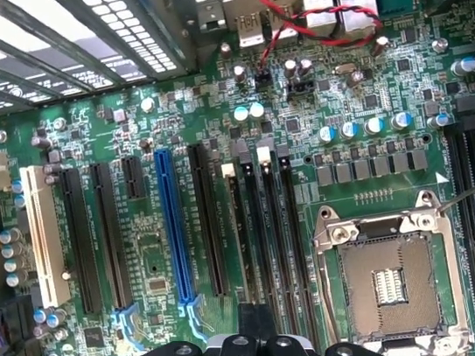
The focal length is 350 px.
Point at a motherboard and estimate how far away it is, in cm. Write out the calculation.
Pixel: (158, 202)
Endpoints: (12, 184), (470, 185)
Span in pixels = √((470 − 12)² + (185 − 184)²) = 458 px
Actual span ≈ 26.8 cm
Distance from the camera = focal length × actual span / span in pixels = 350 × 26.8 / 458 = 20.5 cm
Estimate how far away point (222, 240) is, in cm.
20.7
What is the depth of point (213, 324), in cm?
20.9
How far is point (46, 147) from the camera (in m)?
0.217
